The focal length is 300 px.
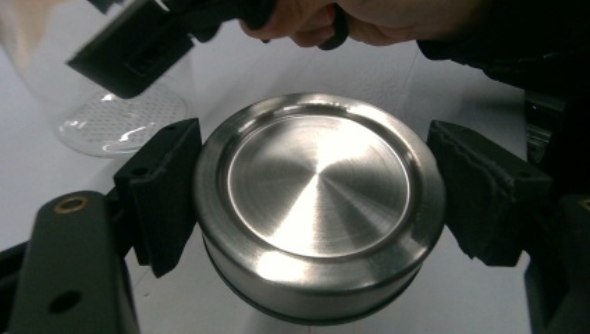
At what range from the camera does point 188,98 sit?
25.4 cm

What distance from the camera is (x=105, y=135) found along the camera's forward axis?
223 mm

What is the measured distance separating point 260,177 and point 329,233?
2.4 centimetres

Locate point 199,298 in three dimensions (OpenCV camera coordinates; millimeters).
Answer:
(-51, 70, 161)

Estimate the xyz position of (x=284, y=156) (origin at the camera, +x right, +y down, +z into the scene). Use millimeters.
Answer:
(-3, -3, 90)

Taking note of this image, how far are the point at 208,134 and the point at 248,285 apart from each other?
176 millimetres

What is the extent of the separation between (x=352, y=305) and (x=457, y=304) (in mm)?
130

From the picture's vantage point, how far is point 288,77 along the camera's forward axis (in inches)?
10.97

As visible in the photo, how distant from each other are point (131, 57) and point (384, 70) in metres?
0.244

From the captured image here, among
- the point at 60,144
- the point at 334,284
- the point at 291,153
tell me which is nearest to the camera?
the point at 334,284

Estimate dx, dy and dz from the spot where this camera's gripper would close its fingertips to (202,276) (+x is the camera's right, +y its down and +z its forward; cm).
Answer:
(-5.6, 6.5, 6.0)

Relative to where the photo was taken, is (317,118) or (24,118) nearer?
(317,118)

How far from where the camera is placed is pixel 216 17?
0.355 ft

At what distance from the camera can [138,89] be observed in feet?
0.374

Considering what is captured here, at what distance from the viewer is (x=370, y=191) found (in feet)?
0.268

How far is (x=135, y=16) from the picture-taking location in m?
0.103

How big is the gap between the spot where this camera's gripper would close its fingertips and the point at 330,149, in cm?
1.8

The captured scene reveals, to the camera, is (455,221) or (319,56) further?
(319,56)

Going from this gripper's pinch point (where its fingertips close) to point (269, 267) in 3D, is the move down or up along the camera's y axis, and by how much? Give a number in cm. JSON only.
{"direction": "down", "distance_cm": 2.7}

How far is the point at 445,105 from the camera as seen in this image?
0.886ft

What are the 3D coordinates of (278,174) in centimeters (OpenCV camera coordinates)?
(-0.5, 0.2, 8.5)

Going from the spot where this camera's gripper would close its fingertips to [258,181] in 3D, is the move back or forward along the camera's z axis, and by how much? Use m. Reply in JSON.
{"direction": "back", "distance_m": 0.024}

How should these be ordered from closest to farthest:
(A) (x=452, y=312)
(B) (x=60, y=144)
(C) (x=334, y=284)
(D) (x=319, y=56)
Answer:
(C) (x=334, y=284) < (A) (x=452, y=312) < (B) (x=60, y=144) < (D) (x=319, y=56)

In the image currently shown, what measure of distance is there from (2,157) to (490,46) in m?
0.333

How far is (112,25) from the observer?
0.341 ft

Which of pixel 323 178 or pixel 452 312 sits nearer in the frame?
pixel 323 178

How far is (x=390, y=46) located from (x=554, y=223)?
0.299 meters
